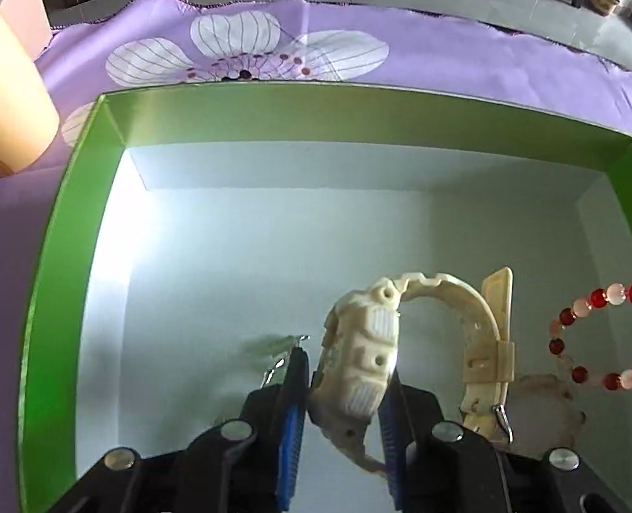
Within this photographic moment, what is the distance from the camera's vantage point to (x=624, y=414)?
155 mm

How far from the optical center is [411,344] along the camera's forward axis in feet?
0.56

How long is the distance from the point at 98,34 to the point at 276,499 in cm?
36.4

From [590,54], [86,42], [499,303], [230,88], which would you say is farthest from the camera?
[590,54]

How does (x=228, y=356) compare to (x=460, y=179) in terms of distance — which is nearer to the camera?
(x=228, y=356)

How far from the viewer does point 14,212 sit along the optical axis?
0.19 meters

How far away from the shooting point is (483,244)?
0.20 metres

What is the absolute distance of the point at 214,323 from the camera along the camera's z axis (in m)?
0.17

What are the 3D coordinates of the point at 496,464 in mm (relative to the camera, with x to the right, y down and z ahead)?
(36, 42, 63)

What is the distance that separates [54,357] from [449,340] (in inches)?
6.58

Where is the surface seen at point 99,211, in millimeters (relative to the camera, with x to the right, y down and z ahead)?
(-91, -19, 143)

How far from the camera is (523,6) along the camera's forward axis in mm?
1302

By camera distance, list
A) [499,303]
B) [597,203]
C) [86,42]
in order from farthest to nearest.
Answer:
[86,42], [597,203], [499,303]

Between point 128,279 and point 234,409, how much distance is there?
0.08 meters

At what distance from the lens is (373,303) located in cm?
10.0

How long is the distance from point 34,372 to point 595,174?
28.7 cm

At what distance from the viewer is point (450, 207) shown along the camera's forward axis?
205mm

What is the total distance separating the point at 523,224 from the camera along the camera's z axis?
20.5 cm

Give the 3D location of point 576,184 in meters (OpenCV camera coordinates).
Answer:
(0.161, -0.046, 0.197)

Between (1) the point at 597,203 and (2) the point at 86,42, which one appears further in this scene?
(2) the point at 86,42

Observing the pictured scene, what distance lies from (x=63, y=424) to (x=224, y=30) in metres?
0.30

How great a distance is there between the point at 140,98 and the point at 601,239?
26.2 centimetres

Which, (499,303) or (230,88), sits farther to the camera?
(230,88)
